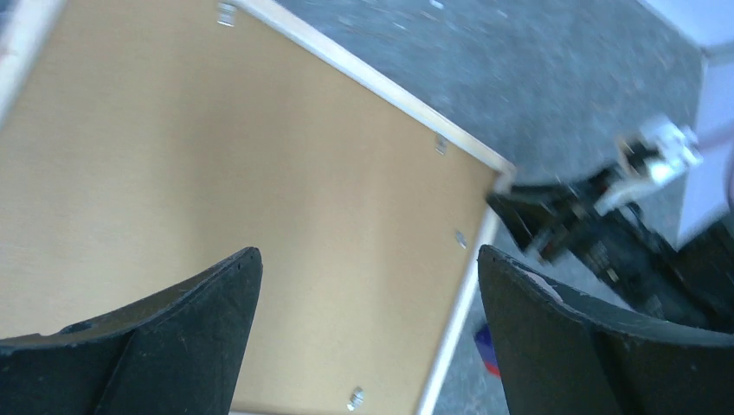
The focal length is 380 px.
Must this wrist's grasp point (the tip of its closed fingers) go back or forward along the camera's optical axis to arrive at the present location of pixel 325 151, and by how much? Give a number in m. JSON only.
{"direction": "forward", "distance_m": 0.183}

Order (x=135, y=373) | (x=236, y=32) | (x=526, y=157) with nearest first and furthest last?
(x=135, y=373) → (x=236, y=32) → (x=526, y=157)

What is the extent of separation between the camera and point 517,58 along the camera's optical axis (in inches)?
17.73

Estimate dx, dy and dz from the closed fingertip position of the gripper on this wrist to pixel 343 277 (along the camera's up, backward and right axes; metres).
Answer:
(-0.045, -0.201, -0.026)

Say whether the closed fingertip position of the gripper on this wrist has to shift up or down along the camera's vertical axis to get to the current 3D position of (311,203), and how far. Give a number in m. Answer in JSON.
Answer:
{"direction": "up", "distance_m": 0.023}

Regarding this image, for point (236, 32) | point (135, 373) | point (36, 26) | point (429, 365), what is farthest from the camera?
point (429, 365)

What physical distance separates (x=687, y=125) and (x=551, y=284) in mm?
810

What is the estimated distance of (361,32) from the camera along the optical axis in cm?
34.8

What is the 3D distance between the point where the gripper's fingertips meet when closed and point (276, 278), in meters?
0.194

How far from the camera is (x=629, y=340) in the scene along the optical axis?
6.2 centimetres

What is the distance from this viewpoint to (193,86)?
275mm

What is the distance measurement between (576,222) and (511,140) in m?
0.160

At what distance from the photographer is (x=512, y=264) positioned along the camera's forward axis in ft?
0.385

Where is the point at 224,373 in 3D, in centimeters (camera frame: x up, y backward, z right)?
(-4.9, -11.1, -4.4)

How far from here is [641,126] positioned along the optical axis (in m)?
0.607

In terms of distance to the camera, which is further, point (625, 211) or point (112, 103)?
point (625, 211)

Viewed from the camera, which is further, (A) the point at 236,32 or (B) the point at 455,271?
(B) the point at 455,271

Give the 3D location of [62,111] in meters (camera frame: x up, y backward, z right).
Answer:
(0.063, -0.239, -0.200)

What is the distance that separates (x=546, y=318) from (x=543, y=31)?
19.14 inches

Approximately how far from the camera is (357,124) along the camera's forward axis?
345mm

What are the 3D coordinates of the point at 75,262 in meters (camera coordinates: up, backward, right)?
(-0.036, -0.252, -0.202)

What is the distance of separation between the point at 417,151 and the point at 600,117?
34.2 centimetres

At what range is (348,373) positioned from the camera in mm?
364

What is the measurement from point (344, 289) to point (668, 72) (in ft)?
2.223

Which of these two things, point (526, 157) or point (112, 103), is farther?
point (526, 157)

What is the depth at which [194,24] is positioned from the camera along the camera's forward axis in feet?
0.891

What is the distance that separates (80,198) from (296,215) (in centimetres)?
15.1
